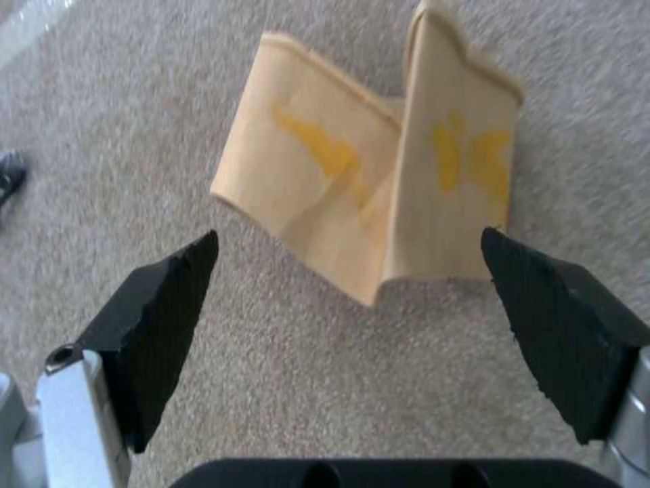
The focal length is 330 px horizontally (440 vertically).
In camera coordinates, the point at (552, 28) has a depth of 19.5 cm.
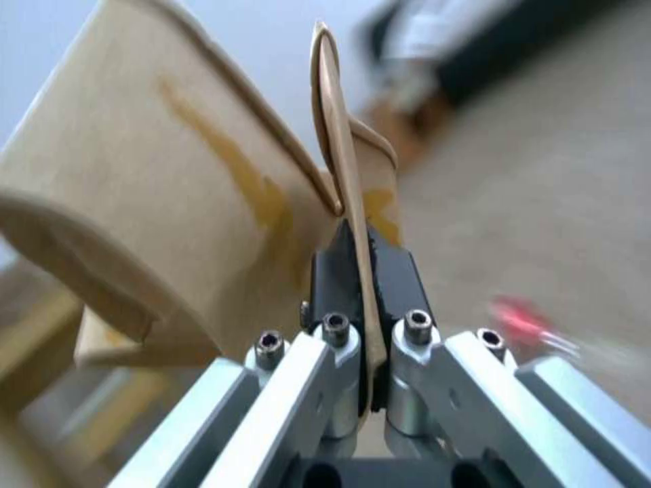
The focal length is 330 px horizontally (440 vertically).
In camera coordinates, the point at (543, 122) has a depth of 130.8 cm.
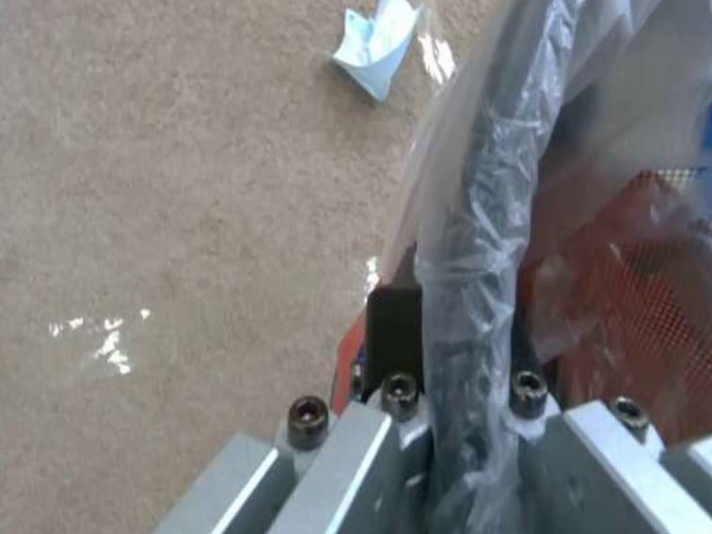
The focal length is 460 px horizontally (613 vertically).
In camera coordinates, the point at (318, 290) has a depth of 46.4 cm.
